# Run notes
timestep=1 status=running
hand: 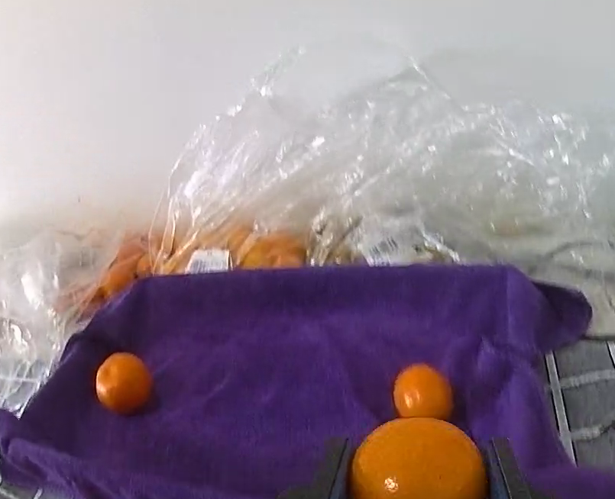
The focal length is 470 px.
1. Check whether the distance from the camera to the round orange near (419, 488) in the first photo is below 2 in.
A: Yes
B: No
B
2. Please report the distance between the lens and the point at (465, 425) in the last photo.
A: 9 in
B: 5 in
A
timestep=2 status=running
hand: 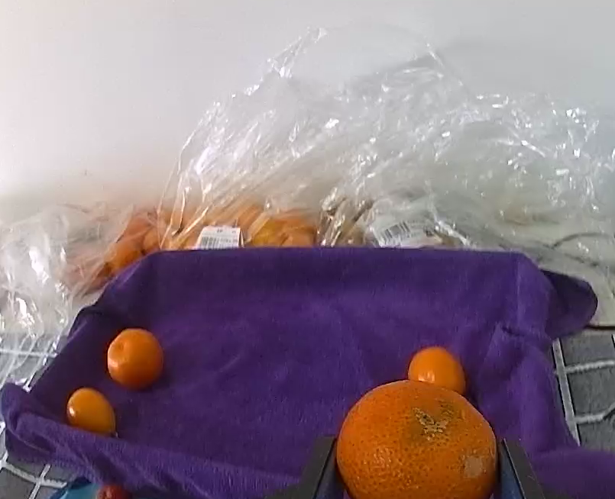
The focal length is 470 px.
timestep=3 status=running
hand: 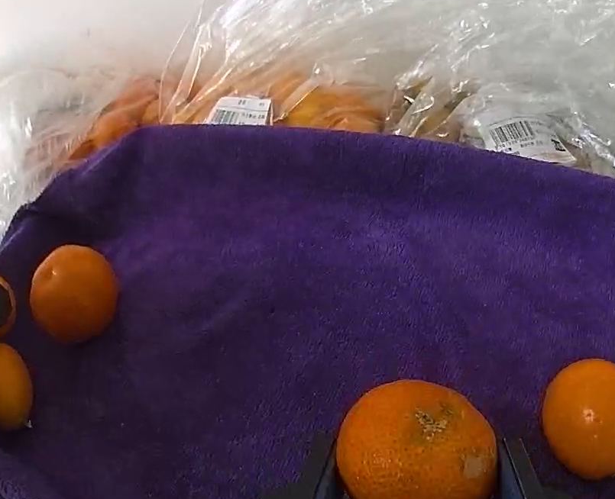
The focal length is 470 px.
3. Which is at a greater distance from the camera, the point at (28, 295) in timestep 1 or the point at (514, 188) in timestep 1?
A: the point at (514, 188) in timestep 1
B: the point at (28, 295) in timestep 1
B
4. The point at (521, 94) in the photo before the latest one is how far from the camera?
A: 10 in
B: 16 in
B
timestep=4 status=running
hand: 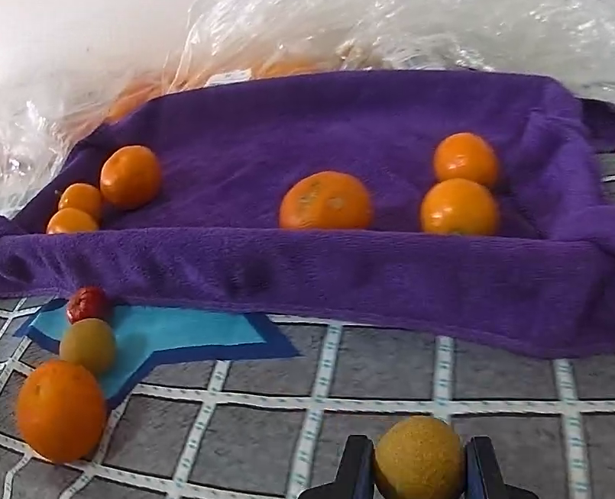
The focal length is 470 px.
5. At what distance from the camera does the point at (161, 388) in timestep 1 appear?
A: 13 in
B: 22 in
A
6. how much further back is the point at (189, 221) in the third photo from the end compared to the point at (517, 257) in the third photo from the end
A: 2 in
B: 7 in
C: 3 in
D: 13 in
B
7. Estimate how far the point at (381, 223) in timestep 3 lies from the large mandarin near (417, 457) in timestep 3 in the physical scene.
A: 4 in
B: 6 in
B
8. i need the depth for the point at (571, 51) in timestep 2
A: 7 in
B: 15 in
B
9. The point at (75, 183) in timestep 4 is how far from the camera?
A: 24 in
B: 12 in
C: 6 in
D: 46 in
B
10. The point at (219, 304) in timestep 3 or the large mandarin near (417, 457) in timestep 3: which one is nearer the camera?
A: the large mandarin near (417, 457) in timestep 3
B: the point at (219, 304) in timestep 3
A
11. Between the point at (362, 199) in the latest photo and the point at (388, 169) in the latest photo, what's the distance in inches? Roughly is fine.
3 in
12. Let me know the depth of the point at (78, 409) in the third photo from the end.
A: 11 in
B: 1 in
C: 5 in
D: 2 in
A
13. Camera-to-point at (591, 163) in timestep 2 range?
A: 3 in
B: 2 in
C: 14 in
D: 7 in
C
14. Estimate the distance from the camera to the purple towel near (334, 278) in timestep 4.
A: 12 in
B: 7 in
B
